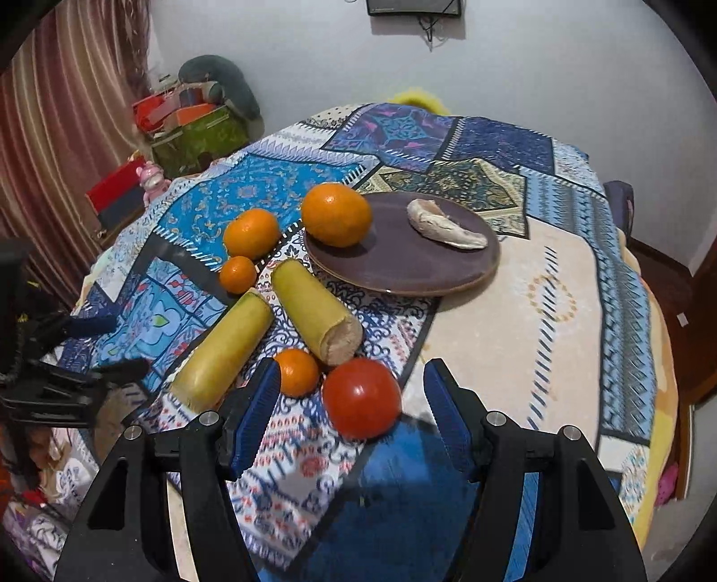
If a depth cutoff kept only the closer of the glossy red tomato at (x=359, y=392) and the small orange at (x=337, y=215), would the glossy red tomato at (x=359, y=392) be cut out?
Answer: no
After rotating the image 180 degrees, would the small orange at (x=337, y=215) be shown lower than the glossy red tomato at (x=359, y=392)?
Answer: yes
